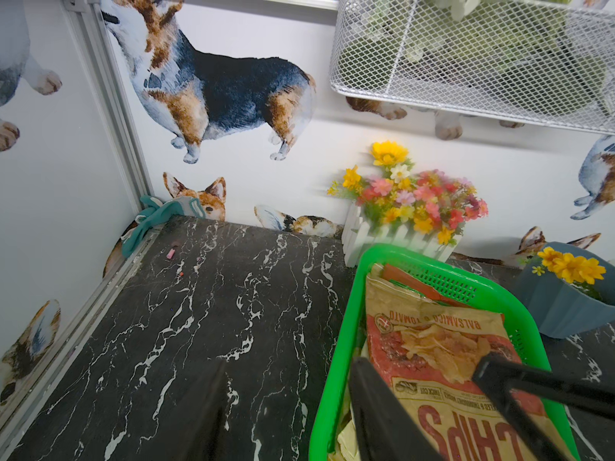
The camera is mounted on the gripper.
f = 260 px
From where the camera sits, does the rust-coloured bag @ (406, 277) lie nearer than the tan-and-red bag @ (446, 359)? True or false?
false
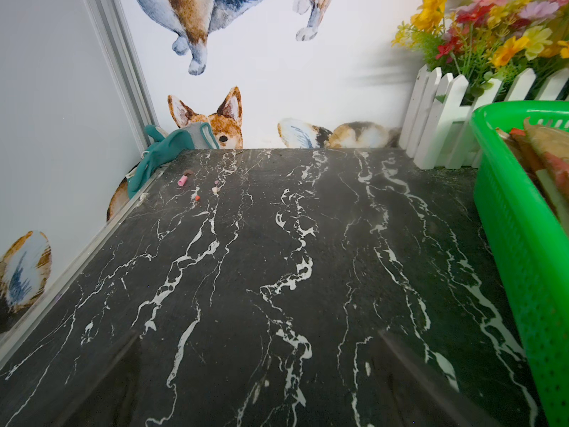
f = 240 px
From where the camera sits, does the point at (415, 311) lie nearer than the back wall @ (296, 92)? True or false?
true
